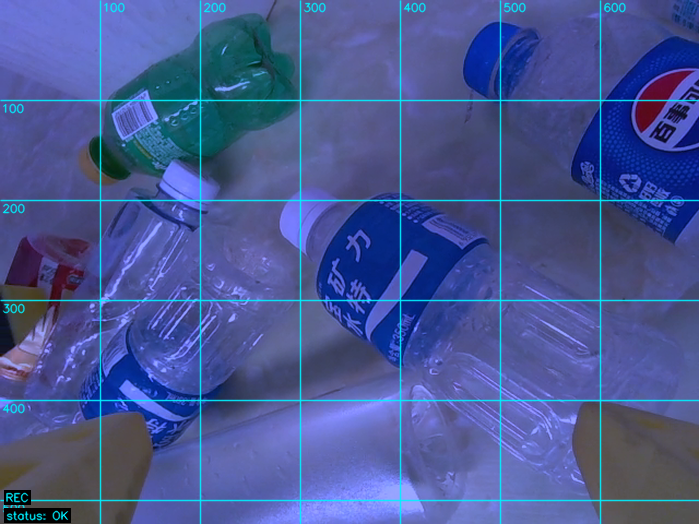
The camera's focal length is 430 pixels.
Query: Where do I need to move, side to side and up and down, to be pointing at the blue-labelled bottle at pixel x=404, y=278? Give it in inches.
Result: 0.6 inches to the right; 0.2 inches up
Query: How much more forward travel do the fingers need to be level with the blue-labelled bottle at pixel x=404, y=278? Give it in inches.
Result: ~2.5 inches
